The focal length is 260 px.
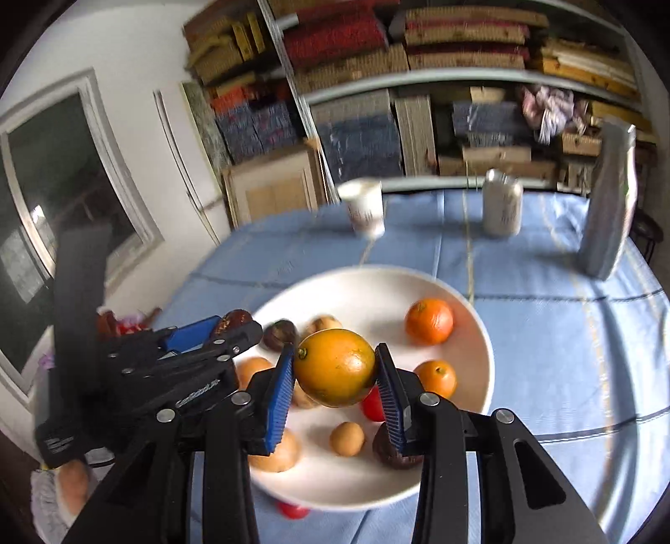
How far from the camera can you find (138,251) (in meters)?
1.052

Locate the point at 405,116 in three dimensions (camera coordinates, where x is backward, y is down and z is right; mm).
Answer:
(-971, -779, 314)

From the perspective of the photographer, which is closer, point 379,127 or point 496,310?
point 496,310

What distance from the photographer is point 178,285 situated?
122.5 centimetres

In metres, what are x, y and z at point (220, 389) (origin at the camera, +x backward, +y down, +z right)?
(-0.115, 0.054, -0.060)

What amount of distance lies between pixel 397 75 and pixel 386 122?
0.248 meters

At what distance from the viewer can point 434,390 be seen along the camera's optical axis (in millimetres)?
169

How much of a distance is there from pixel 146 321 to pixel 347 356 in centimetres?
76.4

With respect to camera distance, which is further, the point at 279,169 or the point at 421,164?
the point at 279,169

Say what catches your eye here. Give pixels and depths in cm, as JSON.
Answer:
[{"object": "smooth yellow-orange fruit", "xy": [336, 367], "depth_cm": 10.3}]

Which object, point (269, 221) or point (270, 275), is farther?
point (269, 221)

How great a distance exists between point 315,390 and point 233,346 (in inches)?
3.09

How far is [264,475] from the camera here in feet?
0.499

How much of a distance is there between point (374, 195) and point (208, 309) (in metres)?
0.333

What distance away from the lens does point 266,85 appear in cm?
122.9

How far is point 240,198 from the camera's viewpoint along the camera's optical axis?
1385mm

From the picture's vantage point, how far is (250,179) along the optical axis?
51.51 inches

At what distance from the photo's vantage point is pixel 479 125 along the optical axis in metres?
0.845
